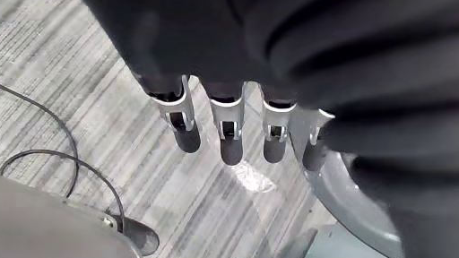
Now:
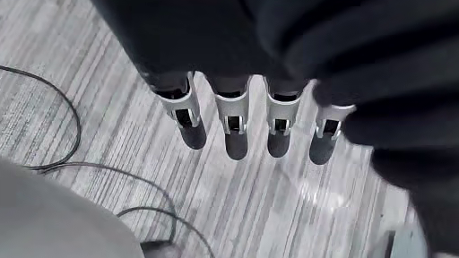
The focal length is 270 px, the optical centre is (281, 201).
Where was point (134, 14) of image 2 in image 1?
on the gripper
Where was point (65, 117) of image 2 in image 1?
out of view
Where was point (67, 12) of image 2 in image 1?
out of view
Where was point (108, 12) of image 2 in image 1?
on the gripper
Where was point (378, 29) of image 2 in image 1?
on the gripper
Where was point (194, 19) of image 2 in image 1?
on the gripper
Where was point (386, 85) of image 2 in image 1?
on the gripper
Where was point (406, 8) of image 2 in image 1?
on the gripper
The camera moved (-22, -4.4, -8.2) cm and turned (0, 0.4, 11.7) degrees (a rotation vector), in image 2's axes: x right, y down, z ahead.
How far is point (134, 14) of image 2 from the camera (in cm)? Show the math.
Same point in image 1: it moves with the camera, so can't triangulate
Depth by eye ~ 7.1 cm
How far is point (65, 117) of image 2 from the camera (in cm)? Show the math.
Same point in image 1: out of view, so can't triangulate
Depth by eye ~ 53.5 cm
